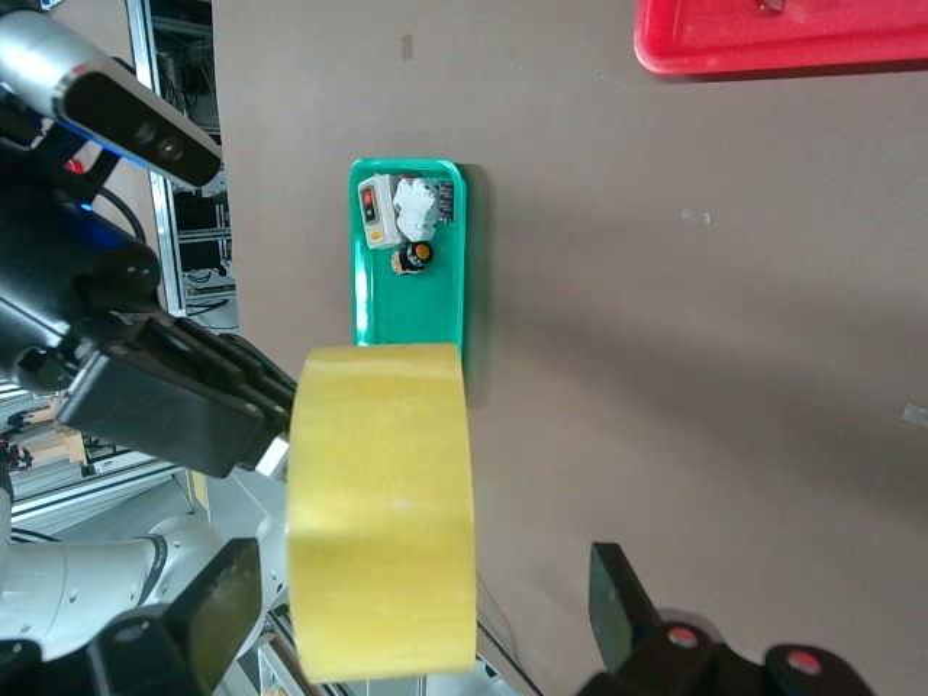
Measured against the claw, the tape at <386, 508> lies left.
